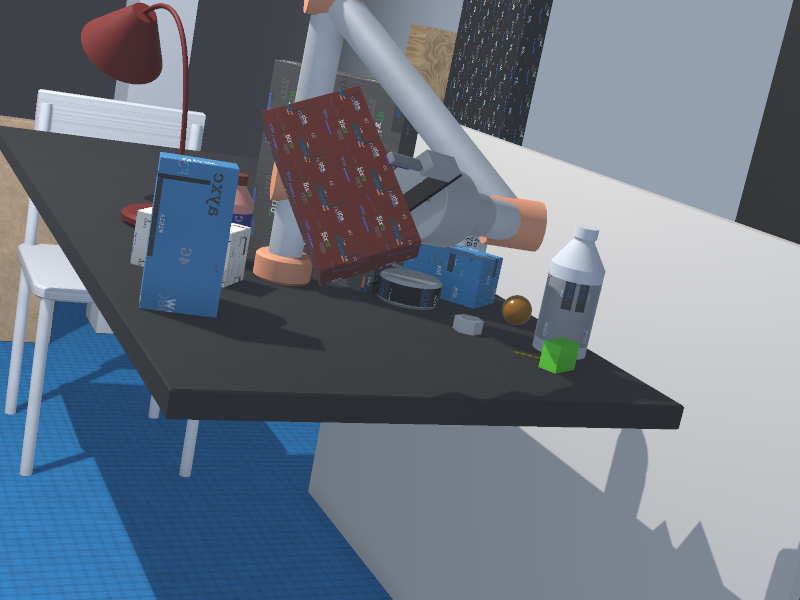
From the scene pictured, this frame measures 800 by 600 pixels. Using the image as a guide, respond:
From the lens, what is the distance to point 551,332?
55.61 inches

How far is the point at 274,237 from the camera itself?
1.505m

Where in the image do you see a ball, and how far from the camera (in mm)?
[517,310], 1510 mm

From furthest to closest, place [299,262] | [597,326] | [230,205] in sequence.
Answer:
[597,326], [299,262], [230,205]

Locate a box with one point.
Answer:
(460, 273)

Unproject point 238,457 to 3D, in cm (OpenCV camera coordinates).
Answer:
(-42.5, 41.5, 303.4)

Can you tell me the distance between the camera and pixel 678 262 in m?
1.704

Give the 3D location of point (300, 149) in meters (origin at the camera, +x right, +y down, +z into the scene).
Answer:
(-0.093, -0.140, 1.071)

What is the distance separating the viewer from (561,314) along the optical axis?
1.403m

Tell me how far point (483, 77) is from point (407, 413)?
6.040ft

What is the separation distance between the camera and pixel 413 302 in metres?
1.503

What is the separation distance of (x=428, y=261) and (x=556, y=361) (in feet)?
1.055

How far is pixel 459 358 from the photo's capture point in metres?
1.326

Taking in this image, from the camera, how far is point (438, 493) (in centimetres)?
230.7

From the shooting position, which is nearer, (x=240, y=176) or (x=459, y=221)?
(x=459, y=221)

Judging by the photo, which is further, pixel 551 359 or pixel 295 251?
pixel 295 251

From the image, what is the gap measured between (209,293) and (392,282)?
0.979ft

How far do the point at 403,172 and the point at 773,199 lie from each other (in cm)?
159.2

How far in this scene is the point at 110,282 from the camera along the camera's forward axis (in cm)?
135.5
